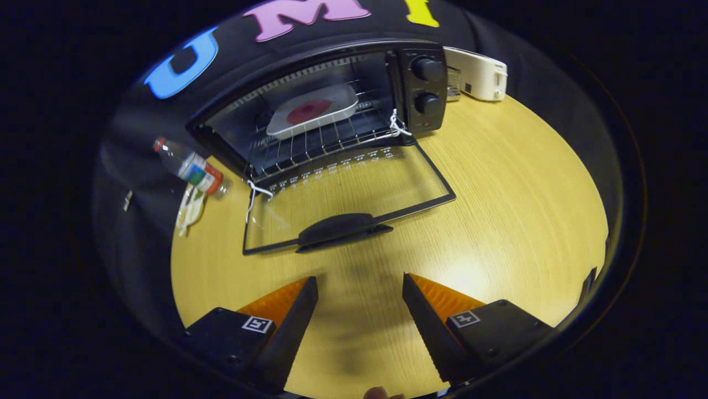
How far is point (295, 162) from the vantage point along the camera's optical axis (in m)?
0.261

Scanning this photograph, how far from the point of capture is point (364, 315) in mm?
150

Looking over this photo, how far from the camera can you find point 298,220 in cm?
23.8

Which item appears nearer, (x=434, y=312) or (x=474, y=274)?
(x=434, y=312)

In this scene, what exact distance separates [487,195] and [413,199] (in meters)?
0.112

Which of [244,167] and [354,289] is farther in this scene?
[244,167]

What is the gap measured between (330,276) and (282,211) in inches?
5.22

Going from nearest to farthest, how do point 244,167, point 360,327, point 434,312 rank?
point 434,312 → point 360,327 → point 244,167

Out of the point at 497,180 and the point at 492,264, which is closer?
the point at 492,264

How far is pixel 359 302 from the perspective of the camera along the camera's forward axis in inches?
6.35

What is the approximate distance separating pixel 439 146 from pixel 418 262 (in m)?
0.219

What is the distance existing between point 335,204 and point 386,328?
18.8 centimetres

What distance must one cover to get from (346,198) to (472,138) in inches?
10.73

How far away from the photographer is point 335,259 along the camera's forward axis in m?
0.197

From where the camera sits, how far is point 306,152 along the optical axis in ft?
0.831

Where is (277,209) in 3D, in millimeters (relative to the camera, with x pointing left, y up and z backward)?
(118, -17, -257)

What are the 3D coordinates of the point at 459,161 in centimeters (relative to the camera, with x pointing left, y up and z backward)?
(-16.6, 6.9, -24.1)

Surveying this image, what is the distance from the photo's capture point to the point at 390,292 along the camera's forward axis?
0.528 ft

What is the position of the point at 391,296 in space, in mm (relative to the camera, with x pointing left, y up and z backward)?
(-39, -116, -159)

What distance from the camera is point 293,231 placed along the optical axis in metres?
0.227

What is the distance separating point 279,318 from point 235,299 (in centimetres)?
19.8

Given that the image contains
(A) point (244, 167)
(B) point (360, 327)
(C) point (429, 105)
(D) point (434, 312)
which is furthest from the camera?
(A) point (244, 167)

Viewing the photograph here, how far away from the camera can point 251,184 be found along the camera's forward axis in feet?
0.866
